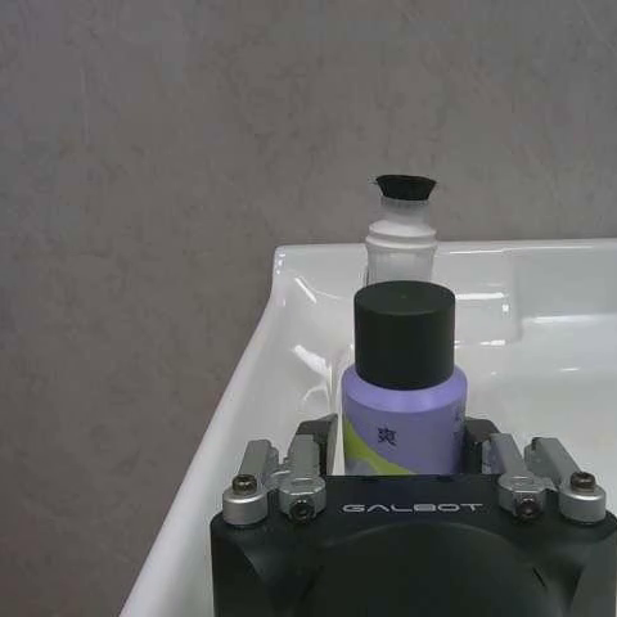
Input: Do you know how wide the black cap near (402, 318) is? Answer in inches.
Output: Approx. 1.3 in.
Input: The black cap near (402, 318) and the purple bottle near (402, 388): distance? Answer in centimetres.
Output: Approx. 2.4 cm.
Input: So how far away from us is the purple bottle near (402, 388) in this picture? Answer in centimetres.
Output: Approx. 16.7 cm.
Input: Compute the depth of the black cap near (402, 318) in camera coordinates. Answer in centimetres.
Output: Approx. 16.1 cm.
